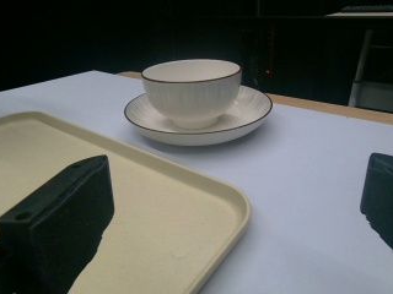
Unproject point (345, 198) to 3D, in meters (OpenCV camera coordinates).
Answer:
(0.120, 0.042, 0.207)

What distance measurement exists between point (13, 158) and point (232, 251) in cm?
25.6

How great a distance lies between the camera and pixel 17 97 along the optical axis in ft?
1.630

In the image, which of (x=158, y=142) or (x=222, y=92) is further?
(x=158, y=142)

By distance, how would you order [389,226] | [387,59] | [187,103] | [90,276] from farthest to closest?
[387,59] > [187,103] > [90,276] > [389,226]

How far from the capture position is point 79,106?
0.436 m

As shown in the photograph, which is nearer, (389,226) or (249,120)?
(389,226)

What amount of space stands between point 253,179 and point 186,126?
0.123 m

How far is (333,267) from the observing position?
6.10 inches

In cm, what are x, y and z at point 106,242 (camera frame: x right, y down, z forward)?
(-6.0, 6.4, 18.3)

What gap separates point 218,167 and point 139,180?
0.245ft

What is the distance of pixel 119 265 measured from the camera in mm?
166

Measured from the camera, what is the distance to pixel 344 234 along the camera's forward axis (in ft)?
0.577

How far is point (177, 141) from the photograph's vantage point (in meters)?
0.271

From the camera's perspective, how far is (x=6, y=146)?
32.1 cm

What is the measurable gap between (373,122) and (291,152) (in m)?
0.142

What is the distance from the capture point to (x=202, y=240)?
0.178 metres
